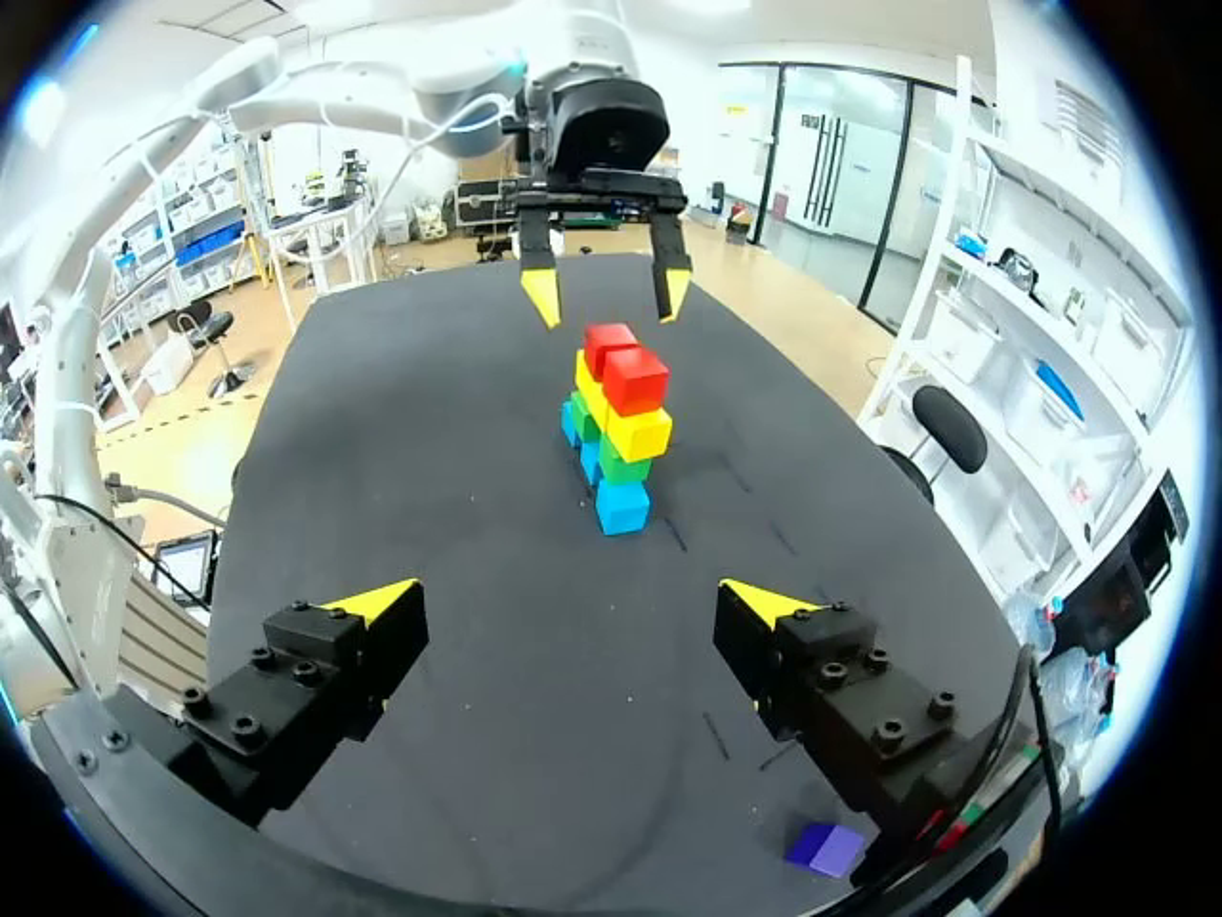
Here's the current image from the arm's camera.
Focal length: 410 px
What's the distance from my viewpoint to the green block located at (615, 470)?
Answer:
276 millimetres
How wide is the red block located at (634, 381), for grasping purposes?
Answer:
40 millimetres
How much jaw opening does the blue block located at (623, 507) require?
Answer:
36 millimetres
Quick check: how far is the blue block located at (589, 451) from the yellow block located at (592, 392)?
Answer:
52 millimetres
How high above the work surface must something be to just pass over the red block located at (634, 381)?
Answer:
119 millimetres
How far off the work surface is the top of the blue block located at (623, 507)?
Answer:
31 millimetres
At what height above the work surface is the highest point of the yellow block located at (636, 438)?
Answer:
89 millimetres
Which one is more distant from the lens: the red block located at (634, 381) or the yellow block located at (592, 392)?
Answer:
The yellow block
